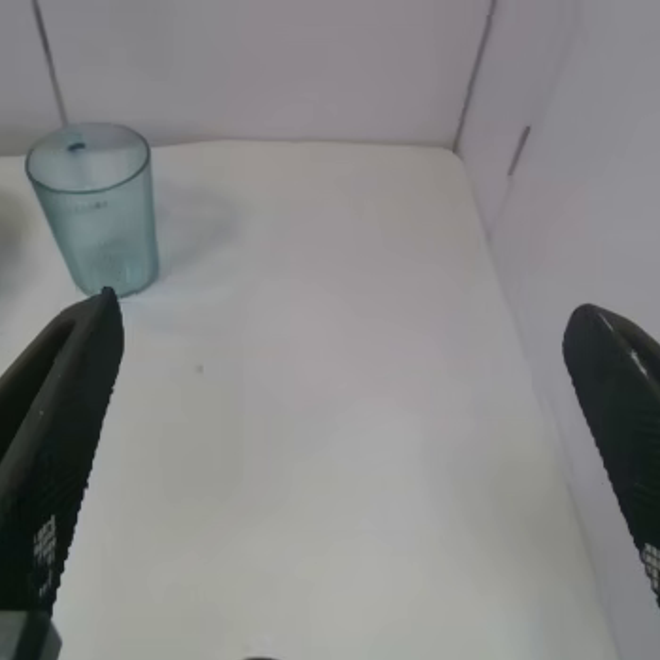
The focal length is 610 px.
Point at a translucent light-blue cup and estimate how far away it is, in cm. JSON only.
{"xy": [89, 159], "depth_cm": 46.7}
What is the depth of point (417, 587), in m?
0.352
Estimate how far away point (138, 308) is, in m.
0.478
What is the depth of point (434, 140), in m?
0.636
